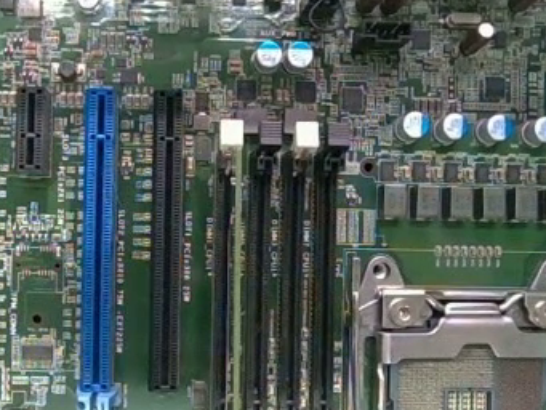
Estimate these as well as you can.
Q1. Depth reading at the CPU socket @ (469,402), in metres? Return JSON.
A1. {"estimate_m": 0.202}

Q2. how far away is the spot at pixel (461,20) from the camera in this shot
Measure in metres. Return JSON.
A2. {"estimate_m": 0.211}

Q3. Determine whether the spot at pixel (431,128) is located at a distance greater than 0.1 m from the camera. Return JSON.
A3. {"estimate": true}

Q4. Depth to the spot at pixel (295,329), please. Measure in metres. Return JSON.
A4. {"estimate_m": 0.197}

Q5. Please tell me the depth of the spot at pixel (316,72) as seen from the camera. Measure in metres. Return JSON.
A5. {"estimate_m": 0.204}

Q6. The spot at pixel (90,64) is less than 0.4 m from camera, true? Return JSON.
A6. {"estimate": true}

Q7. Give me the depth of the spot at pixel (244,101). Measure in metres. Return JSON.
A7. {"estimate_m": 0.200}

